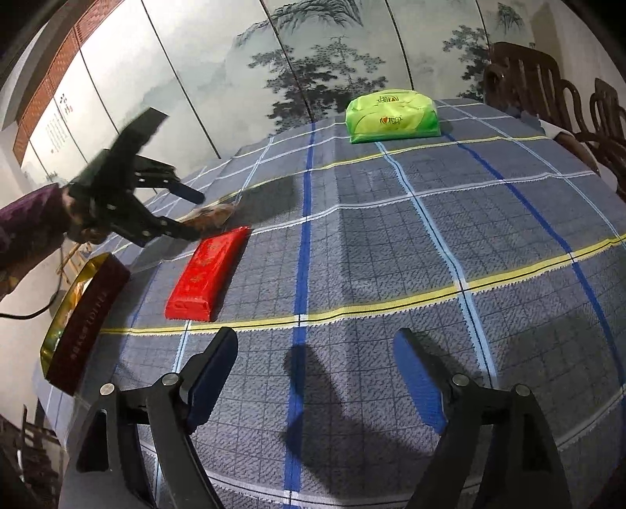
From the camera's viewpoint, the farther of pixel (x=270, y=468) and pixel (x=384, y=279) is pixel (x=384, y=279).
The range from the camera to pixel (x=473, y=424) is 47 mm.
The distance of pixel (x=451, y=277) from pixel (x=473, y=424) is about 102 mm.
Seen from the camera, pixel (x=173, y=326) lies at a depth of 186 mm.
The z-distance from the camera to pixel (x=519, y=293) is 106 mm.
